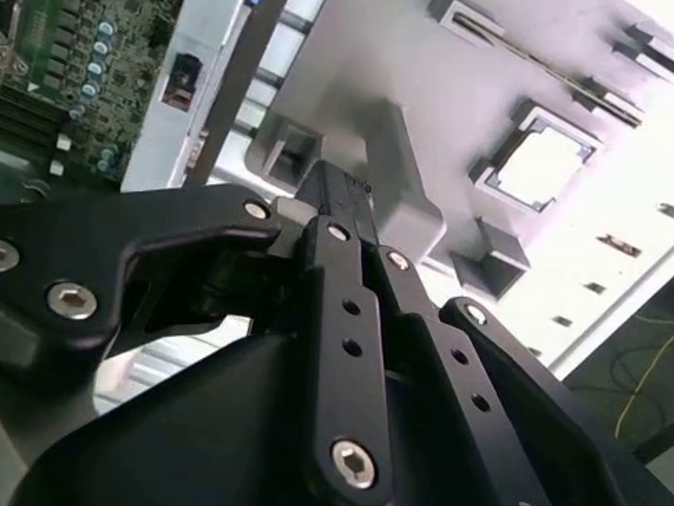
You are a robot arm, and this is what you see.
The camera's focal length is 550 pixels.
Q: Depth of point 244,78 from the viewer? (Unit: millimetres)
A: 332 millimeters
Q: Can you tell me which is farther away, point 212,449 or point 414,311?
A: point 414,311
Q: Is it more than 40 millimeters from the camera to point 31,323? True or false?
A: true
